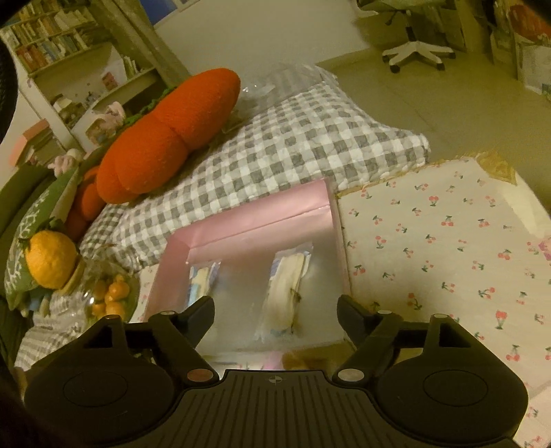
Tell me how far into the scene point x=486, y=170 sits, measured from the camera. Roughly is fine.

24 centimeters

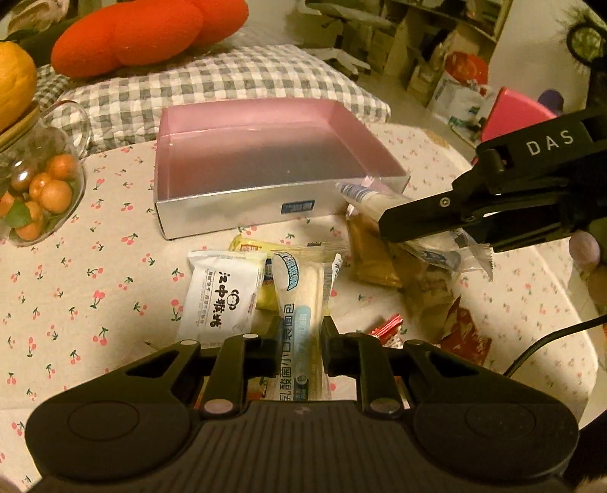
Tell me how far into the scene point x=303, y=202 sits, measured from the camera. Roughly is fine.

26 centimeters

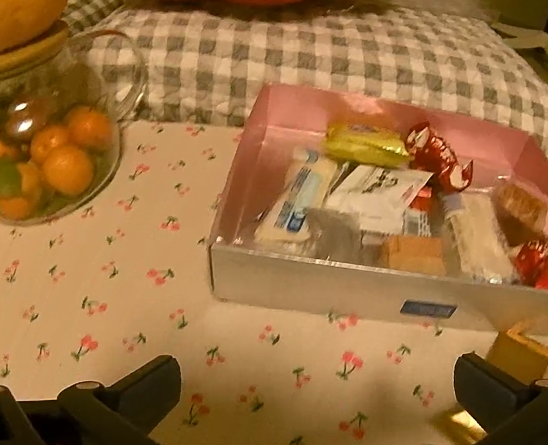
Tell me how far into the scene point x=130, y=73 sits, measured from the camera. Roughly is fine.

37 centimeters

